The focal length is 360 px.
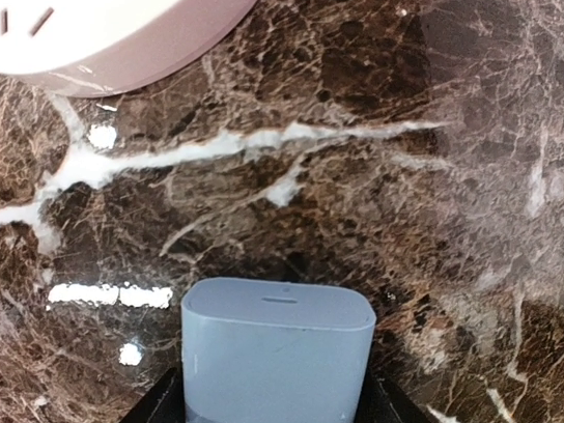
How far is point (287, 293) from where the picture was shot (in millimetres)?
84

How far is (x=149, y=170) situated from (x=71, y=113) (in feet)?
0.105

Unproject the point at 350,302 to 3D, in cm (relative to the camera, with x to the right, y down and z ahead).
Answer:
(1.6, 2.1, 8.1)

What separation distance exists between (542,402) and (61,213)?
181mm

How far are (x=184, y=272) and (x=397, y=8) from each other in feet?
0.309

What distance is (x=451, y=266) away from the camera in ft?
0.301

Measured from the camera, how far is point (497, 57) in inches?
3.34

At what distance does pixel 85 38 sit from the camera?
59 mm

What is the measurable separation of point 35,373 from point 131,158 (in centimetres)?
9.0

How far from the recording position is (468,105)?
87 millimetres

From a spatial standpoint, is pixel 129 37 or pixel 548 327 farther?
pixel 548 327

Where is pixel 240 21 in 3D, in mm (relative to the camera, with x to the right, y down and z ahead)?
(-11, -51, 86)

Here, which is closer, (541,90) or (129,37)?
(129,37)

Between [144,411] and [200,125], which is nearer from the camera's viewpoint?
[144,411]

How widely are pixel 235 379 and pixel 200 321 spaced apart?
0.015m

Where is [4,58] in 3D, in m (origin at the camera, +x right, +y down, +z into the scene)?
(-0.064, -0.036, 0.060)

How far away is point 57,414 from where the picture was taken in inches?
4.00

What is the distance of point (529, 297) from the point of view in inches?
3.63

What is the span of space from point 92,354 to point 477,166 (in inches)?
5.12

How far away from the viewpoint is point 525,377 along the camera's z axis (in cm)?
9.5

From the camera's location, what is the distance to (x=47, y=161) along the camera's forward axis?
0.091 meters
